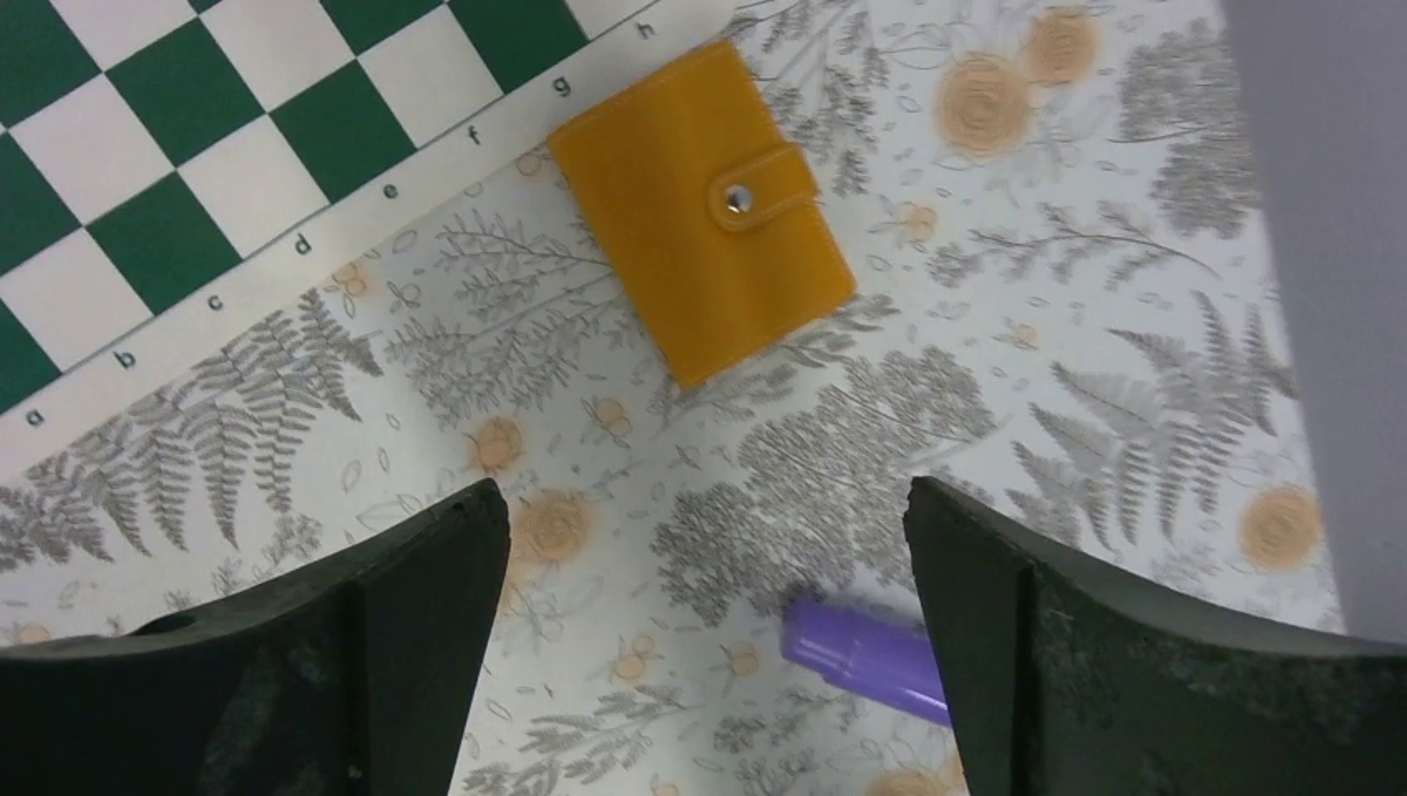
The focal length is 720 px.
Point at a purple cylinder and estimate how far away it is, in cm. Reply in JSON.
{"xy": [871, 655], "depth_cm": 27.7}
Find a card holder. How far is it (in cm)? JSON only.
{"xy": [686, 173], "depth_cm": 25.6}
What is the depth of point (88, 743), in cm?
5.3
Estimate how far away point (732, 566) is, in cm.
29.5
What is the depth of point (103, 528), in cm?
26.0
